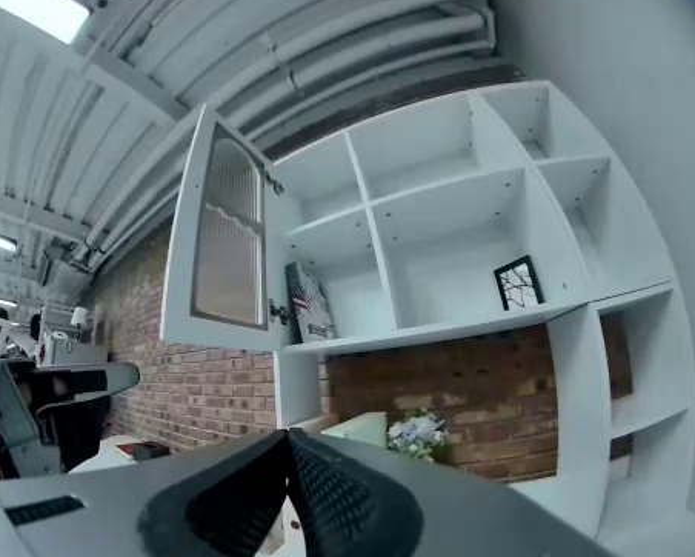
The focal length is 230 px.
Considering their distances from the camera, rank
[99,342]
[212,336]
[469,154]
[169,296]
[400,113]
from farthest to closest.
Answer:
[99,342] > [469,154] > [400,113] > [212,336] > [169,296]

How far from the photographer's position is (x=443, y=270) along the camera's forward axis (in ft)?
2.32

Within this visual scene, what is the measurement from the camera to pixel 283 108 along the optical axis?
3.737ft

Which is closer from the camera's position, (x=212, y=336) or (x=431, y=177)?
(x=212, y=336)

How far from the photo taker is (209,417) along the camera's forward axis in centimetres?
83.4

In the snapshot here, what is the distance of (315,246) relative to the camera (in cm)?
70.1

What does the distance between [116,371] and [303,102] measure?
4.680 feet

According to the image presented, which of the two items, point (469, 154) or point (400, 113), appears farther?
point (469, 154)

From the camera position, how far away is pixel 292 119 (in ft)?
4.03

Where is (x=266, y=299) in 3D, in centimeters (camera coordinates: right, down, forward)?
(-19.2, 4.8, 53.2)

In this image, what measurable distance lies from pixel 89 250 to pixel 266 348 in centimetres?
263.8

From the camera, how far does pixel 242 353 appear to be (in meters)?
0.90

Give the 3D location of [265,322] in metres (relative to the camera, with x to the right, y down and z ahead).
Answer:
(-0.188, 0.100, 0.504)

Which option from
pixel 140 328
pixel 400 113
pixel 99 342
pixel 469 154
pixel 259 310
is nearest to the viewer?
pixel 259 310

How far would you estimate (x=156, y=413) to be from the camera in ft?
3.10

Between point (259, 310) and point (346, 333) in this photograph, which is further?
point (346, 333)

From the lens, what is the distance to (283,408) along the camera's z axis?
18.90 inches

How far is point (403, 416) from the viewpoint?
64.9 centimetres

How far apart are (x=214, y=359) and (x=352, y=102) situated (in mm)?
1579

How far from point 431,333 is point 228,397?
0.89 metres

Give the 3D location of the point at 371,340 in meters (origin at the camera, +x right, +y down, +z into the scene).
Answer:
(0.051, 0.126, 0.469)

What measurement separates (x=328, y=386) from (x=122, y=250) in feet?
8.33

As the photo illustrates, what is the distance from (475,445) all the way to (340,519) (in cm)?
74.5
